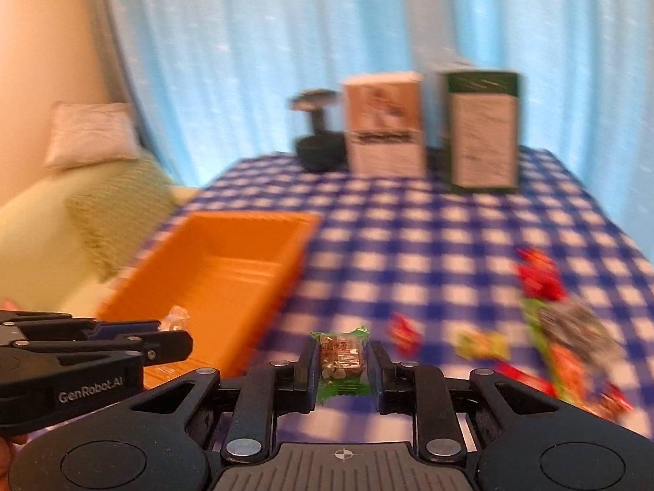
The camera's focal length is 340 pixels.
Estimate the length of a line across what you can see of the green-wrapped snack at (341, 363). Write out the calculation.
True size ≈ 2.7 cm
Endpoints: (340, 333), (344, 395)
Size in pixels = √((344 - 340)² + (395 - 333)²) = 62 px
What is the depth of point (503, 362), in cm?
28.1
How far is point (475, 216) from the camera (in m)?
0.471
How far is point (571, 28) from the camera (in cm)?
47.9
